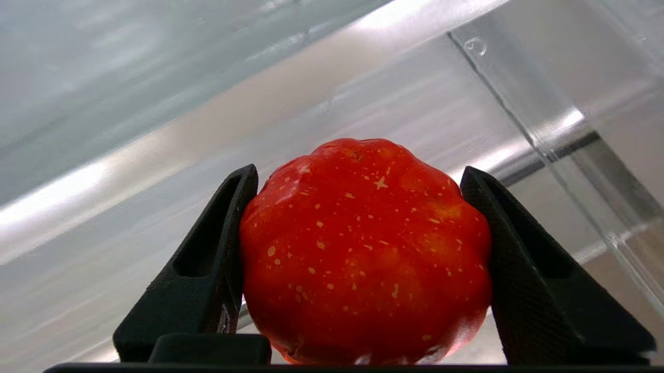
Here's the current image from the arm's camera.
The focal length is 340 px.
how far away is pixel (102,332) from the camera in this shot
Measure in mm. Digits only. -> 199
